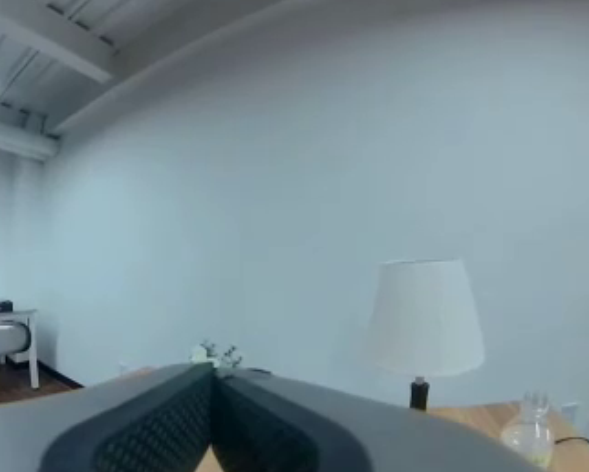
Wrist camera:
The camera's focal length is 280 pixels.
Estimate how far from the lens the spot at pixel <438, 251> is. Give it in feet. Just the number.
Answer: 3.4
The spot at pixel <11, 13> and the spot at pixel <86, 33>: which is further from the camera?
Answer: spot at pixel <86, 33>
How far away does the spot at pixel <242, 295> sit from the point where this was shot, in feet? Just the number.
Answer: 4.2
